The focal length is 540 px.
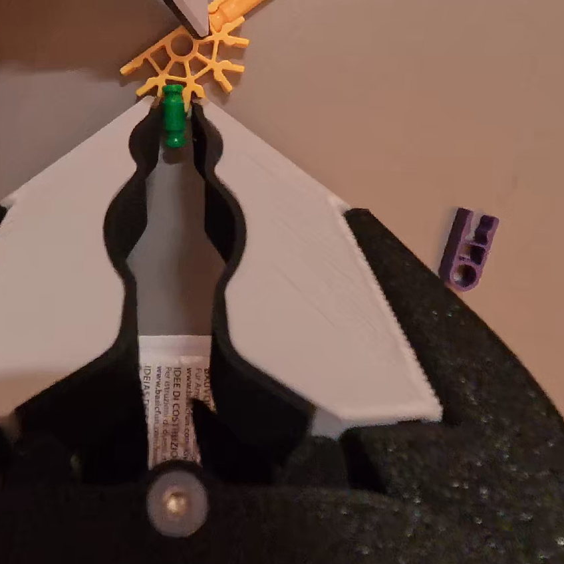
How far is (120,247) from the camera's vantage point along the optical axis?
84 millimetres

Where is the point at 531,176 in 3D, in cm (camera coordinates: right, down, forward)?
(7.3, -3.5, 17.3)

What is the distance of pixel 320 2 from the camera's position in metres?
0.148

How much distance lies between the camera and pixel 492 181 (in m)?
0.172

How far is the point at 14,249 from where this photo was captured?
8.0 cm

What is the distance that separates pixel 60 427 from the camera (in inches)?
2.69

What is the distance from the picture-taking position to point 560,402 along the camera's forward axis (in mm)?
195

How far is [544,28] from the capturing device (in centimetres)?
16.1

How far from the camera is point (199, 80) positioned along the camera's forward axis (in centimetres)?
14.7

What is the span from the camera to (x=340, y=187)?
0.165m

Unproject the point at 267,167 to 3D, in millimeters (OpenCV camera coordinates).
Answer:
(-3, -24, 105)
